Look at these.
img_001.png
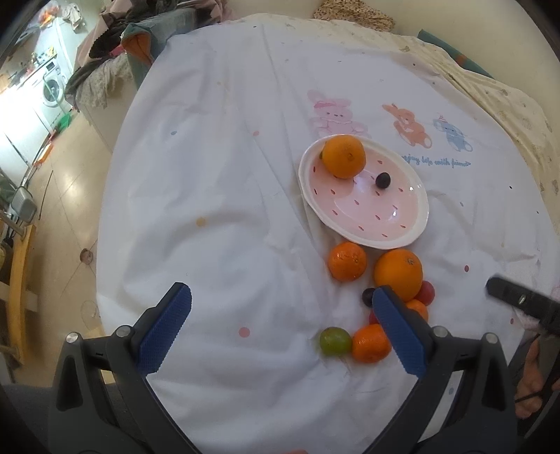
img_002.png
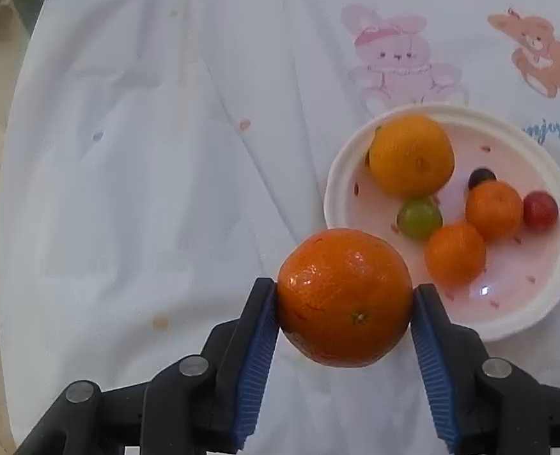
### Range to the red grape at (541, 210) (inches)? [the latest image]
9.5 inches

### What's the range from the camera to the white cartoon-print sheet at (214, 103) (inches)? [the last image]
12.7 inches

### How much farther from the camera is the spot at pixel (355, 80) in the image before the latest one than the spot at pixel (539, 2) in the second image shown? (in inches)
2.9 inches

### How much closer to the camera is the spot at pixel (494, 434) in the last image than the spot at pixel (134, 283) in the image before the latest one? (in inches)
5.0 inches

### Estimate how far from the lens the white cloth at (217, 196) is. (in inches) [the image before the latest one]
9.4 inches

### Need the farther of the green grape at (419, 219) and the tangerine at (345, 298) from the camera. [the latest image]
the green grape

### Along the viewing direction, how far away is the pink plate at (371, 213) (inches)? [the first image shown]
11.0 inches

